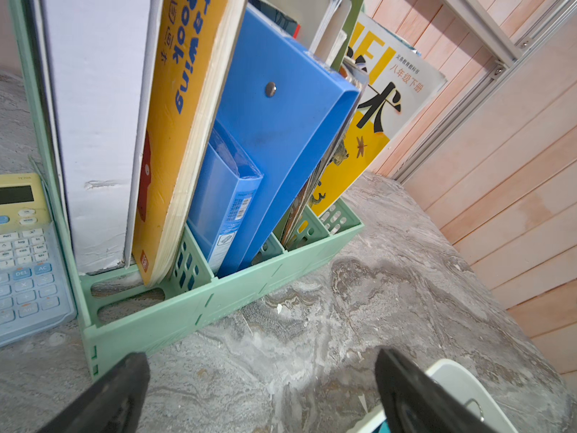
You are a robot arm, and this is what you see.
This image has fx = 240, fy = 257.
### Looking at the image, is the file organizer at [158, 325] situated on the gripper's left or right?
Left

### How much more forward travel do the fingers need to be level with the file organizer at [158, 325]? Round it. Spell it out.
Six centimetres

